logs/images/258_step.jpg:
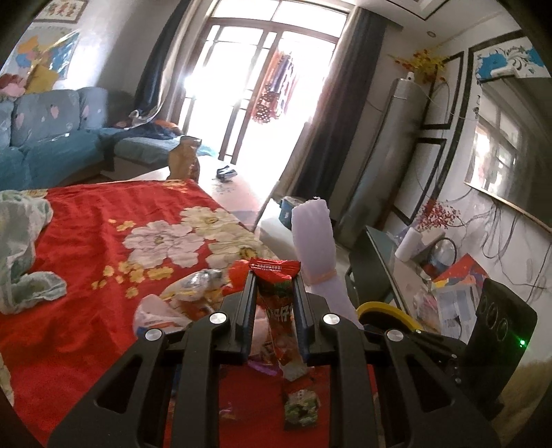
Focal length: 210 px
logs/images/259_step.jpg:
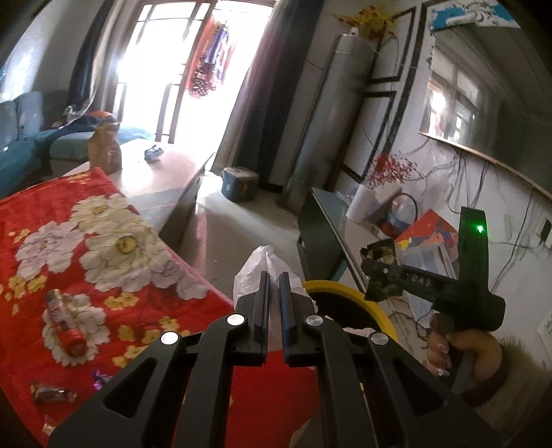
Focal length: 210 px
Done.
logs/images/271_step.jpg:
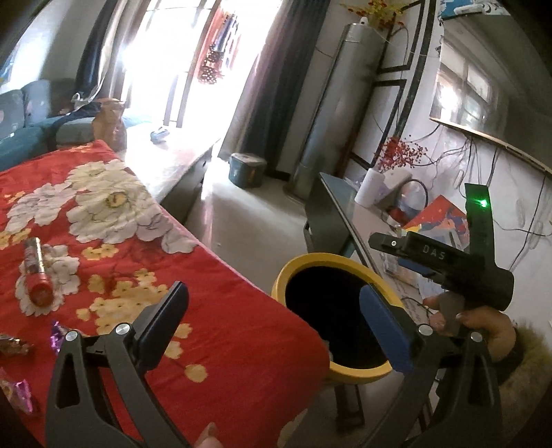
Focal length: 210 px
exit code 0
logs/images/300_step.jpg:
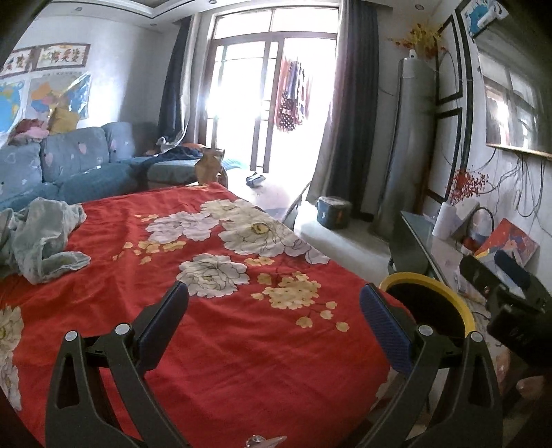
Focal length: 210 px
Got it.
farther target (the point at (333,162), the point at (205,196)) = the point at (333,162)
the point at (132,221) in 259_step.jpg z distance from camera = 0.33 meters
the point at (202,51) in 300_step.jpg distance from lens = 2.03 meters
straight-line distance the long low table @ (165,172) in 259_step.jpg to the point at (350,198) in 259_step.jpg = 1.11 meters
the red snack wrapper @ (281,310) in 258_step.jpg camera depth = 0.11 meters
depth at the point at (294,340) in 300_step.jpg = 0.21 meters
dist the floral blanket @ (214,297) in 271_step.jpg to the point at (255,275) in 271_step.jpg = 0.86 meters
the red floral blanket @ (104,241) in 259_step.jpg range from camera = 0.27 meters
